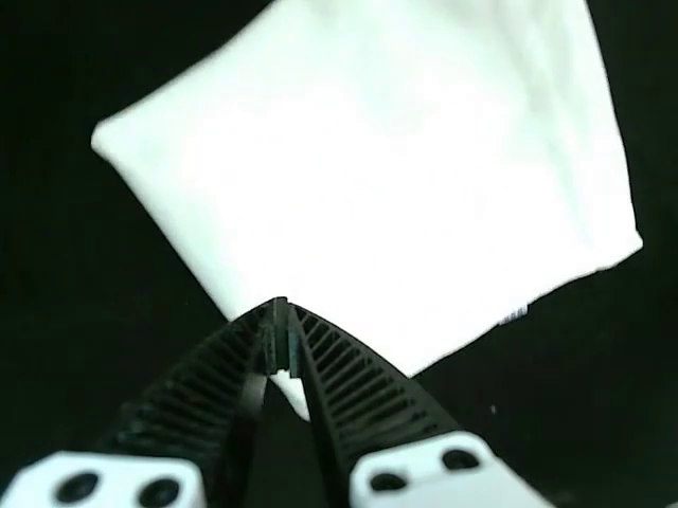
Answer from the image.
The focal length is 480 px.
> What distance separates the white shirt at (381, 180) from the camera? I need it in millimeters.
The camera is 222 millimeters from the white shirt at (381, 180).
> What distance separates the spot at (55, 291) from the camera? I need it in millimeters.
The camera is 239 millimeters from the spot at (55, 291).
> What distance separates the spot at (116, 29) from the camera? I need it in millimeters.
The camera is 217 millimeters from the spot at (116, 29).
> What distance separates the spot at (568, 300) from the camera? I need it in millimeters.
The camera is 230 millimeters from the spot at (568, 300).
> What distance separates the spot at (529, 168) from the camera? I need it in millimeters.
The camera is 216 millimeters from the spot at (529, 168).
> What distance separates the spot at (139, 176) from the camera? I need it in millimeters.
The camera is 227 millimeters from the spot at (139, 176).
